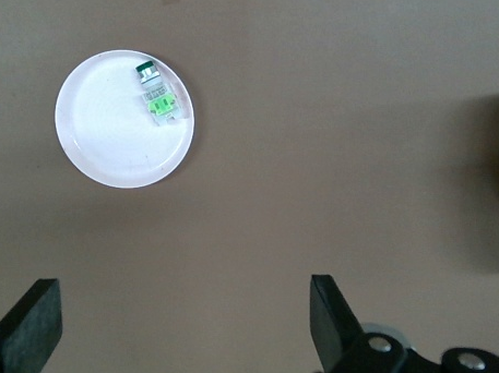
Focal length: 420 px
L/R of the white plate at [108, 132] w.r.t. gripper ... Left.
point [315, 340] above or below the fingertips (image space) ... Below.
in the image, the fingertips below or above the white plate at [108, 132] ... Below.
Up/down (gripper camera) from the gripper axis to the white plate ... Up.
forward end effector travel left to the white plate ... 42 cm.
